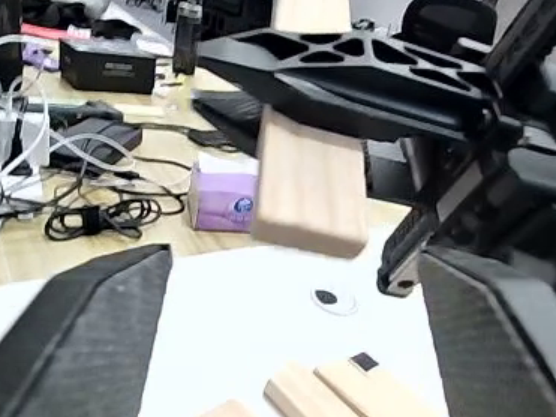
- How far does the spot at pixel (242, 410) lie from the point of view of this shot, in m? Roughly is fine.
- I'd estimate 0.34 m.
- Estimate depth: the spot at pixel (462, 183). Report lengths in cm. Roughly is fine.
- Roughly 15 cm.
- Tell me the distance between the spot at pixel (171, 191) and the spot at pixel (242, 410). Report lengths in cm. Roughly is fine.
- That's roughly 44 cm.
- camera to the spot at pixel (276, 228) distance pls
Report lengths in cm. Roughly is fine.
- Looks like 12 cm.
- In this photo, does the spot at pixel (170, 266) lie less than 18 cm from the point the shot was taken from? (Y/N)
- Y
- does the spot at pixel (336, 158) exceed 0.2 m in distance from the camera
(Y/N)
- N
